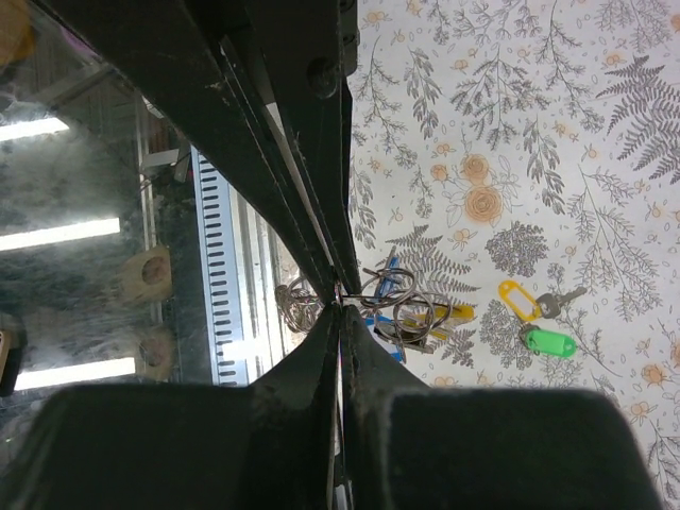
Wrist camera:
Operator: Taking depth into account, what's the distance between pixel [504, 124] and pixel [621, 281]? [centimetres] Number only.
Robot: 20
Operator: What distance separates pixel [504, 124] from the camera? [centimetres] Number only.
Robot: 45
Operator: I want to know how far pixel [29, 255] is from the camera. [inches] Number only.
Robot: 19
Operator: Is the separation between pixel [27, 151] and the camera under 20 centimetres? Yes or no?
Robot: no
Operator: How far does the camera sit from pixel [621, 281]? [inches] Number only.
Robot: 17
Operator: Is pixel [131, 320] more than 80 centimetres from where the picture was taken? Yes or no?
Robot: no
